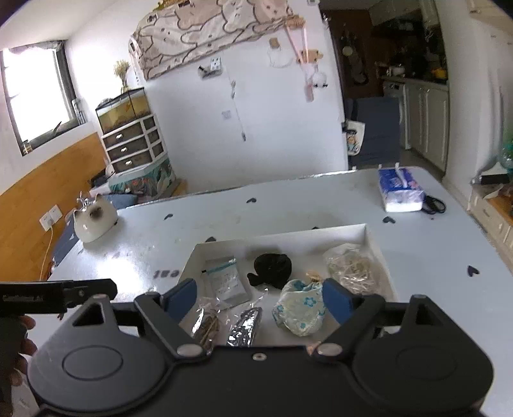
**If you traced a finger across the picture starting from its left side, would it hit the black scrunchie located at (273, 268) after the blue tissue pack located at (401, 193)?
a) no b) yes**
a

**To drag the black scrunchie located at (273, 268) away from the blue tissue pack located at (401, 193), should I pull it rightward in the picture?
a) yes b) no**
b

